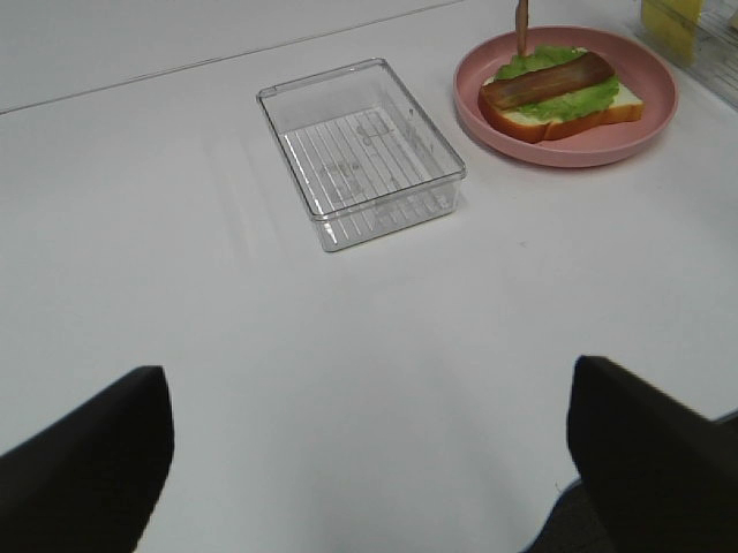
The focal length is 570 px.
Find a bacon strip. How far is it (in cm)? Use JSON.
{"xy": [588, 69], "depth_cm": 55.7}
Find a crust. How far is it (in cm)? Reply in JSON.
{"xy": [557, 129], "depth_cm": 52.8}
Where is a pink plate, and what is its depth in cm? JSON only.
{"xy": [644, 74], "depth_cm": 57.3}
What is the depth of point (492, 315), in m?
0.42
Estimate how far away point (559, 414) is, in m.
0.37
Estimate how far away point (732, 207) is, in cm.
47.7
